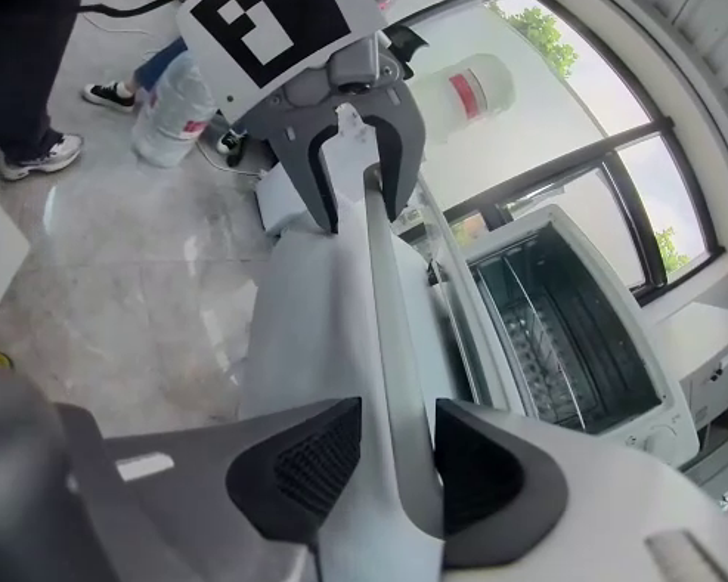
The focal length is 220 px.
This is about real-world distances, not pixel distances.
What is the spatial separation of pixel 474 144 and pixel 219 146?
1.389 m

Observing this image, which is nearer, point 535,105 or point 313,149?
point 313,149

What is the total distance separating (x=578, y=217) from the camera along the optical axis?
0.926 m

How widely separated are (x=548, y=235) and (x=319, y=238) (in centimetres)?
36.3

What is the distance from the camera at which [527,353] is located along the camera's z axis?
406 mm

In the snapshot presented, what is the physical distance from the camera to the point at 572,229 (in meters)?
0.247

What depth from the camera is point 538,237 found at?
307 mm

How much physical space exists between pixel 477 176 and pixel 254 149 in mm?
1307

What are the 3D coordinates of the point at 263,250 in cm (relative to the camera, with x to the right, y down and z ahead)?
(-45.6, -18.2, 98.2)

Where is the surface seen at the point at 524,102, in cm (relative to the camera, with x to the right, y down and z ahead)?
(93.3, -116.4, 90.2)

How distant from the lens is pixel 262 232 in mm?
1010

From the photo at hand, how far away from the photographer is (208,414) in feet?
1.801

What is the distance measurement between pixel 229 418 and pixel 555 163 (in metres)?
1.799

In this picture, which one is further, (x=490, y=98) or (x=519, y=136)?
(x=519, y=136)

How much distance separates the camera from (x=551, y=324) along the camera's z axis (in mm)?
392

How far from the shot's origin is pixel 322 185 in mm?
159

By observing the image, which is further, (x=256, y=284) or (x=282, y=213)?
(x=282, y=213)

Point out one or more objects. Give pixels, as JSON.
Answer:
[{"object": "bar", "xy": [378, 291]}]
